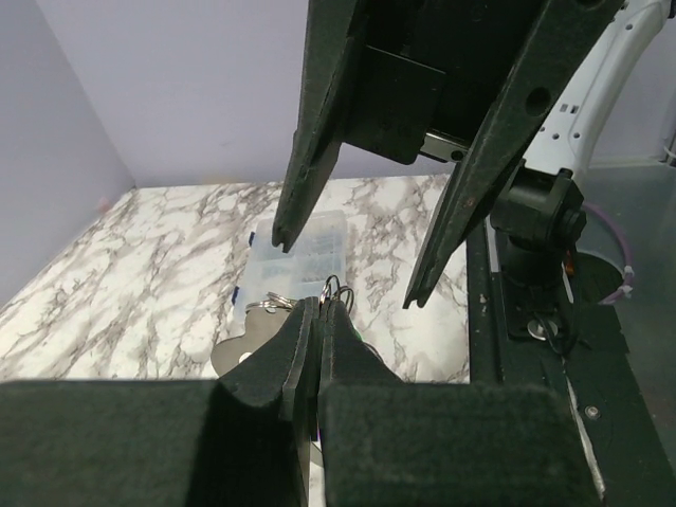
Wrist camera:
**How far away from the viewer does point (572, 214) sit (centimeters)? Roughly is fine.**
around 41 centimeters

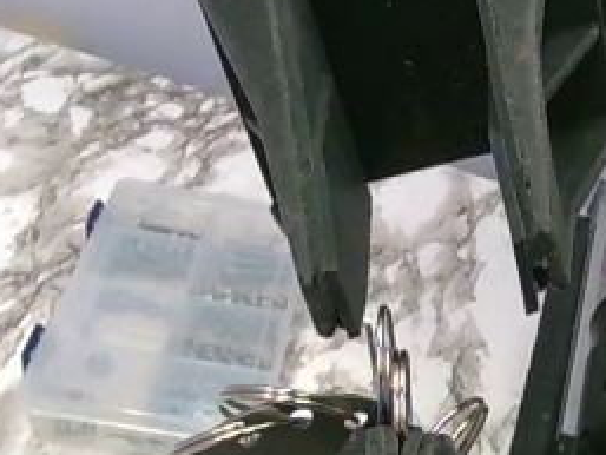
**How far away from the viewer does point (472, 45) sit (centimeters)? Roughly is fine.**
around 21 centimeters

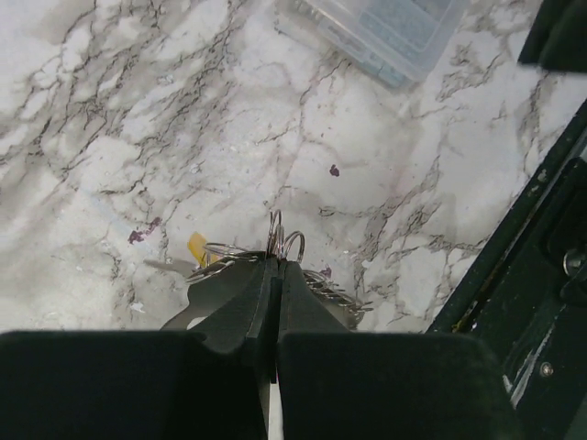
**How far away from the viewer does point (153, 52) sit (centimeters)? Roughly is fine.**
around 26 centimeters

